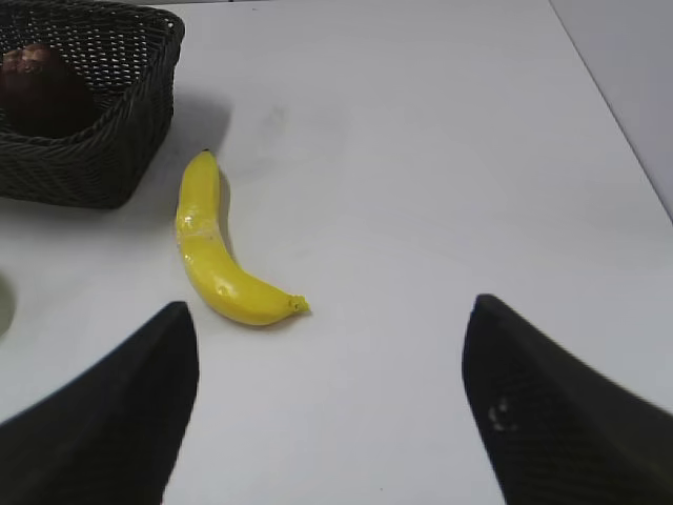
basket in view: YES
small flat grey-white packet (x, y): not in the image
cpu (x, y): no cpu in this image
